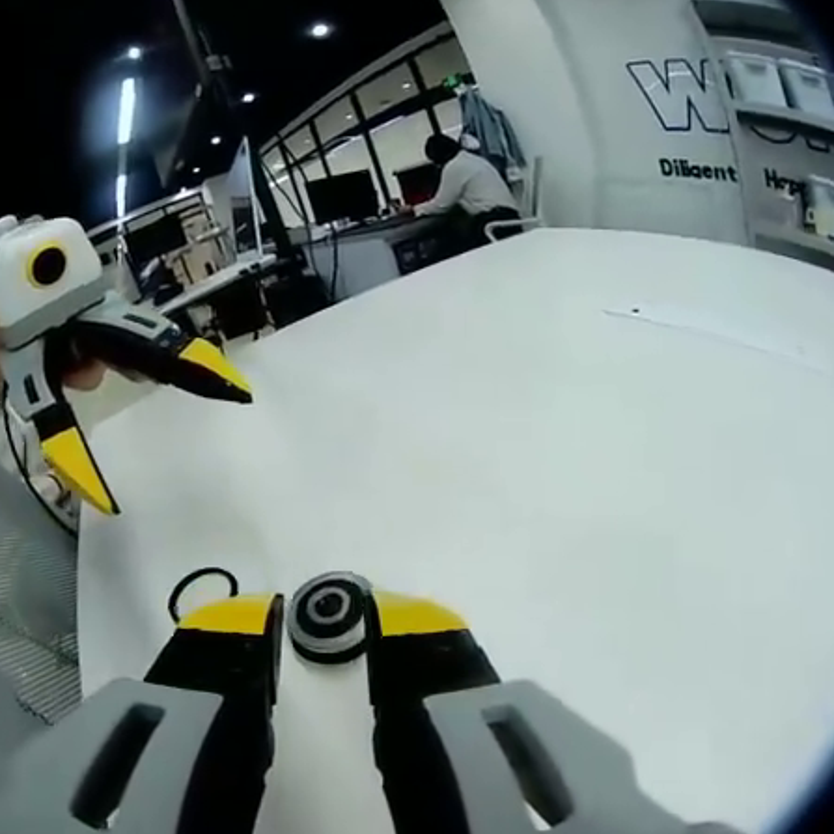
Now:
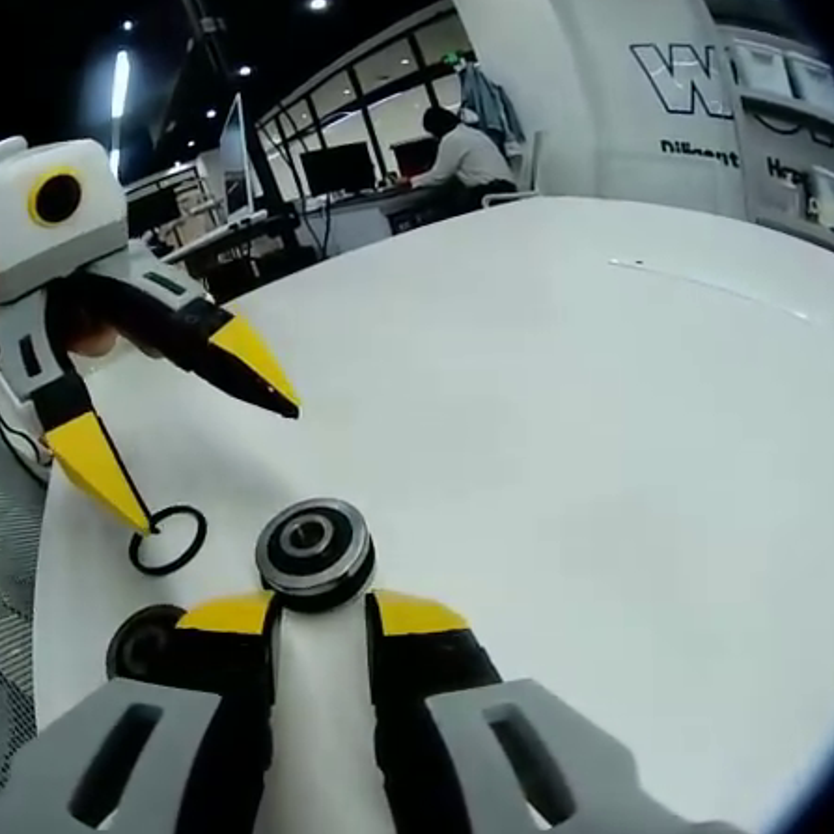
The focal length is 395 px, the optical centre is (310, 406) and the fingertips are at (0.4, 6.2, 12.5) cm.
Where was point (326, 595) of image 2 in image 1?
[346, 651]
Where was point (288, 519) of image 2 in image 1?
[312, 590]
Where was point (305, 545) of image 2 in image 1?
[327, 613]
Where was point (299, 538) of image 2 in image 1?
[322, 606]
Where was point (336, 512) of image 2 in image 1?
[351, 583]
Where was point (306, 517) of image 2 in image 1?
[328, 590]
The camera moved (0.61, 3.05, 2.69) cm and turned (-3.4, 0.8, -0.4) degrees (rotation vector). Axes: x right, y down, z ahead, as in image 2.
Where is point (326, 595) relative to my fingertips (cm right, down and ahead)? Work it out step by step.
Match in image 1: (346, 651)
Lens distortion: too large to triangulate
Depth by eye ≈ 11.9 cm
Right of the camera ≈ 0.5 cm
Down from the camera ≈ 6.2 cm
From the fingertips = (right, down, depth) - fingertips = (0.5, 6.2, 11.9) - (0.4, 6.2, 12.5) = (0.1, 0.0, -0.6) cm
Would the fingertips close on that exact spot? yes
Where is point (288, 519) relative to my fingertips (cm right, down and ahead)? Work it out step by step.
Match in image 1: (312, 590)
Lens distortion: too large to triangulate
Depth by eye ≈ 14.4 cm
Right of the camera = (x - centre x) * depth / focal length = (288 - 310) * 14.4 / 395 = -0.8 cm
Down from the camera = (y - centre y) * depth / focal length = (519 - 406) * 14.4 / 395 = 4.1 cm
From the fingertips = (right, down, depth) - fingertips = (-0.8, 4.1, 14.4) - (0.4, 6.2, 12.5) = (-1.2, -2.1, 1.9) cm
Would the fingertips close on that exact spot? no
